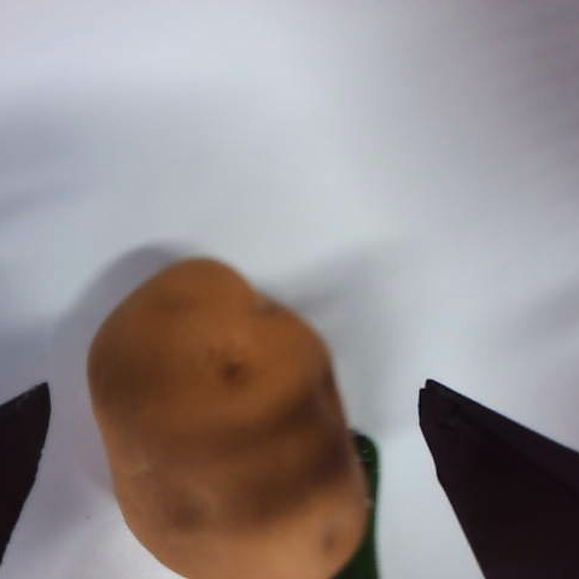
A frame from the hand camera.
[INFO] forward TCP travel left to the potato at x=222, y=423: 6 millimetres.
